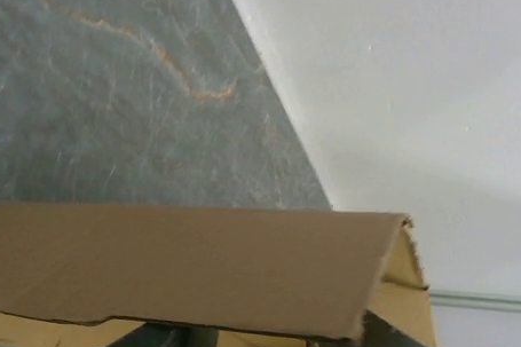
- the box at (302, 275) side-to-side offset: 1 cm right
